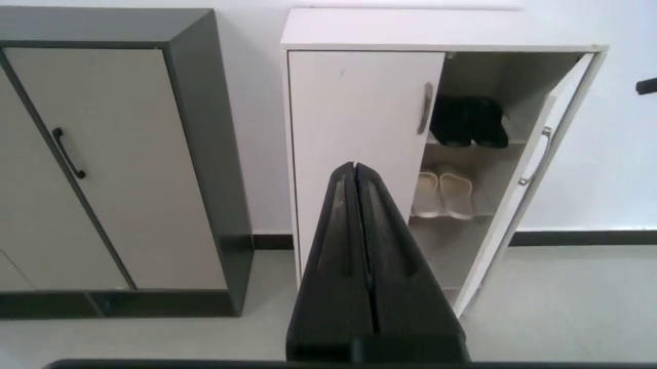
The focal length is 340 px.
- the pale floor at pixel [575, 308] vs the white cabinet at pixel [354, 113] farther: the pale floor
- lens-to-surface at [612, 321] distance: 1.082 metres
- foreground pick, the dark cabinet at pixel [194, 154] vs the surface at [594, 19]: the dark cabinet at pixel [194, 154]
- nearer of the surface at [476, 117] and the surface at [227, 349]: the surface at [476, 117]
- larger camera distance the surface at [285, 196] or the surface at [424, 199]: the surface at [285, 196]
